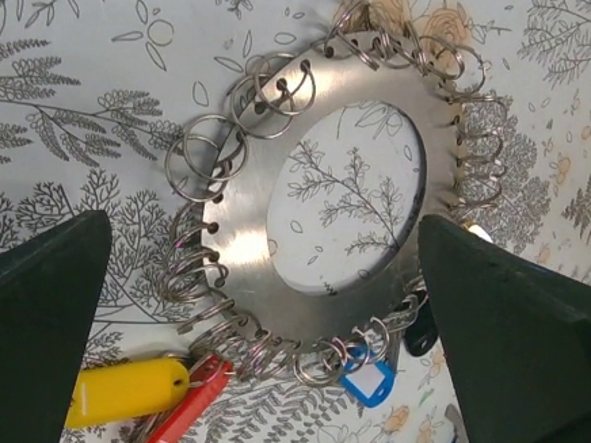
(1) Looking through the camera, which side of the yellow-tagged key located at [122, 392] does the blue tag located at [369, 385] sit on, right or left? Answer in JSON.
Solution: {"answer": "right"}
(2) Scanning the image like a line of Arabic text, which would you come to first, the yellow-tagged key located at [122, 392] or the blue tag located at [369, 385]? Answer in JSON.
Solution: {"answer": "the blue tag"}
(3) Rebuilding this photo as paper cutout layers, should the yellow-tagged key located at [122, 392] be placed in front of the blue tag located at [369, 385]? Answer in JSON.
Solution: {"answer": "yes"}
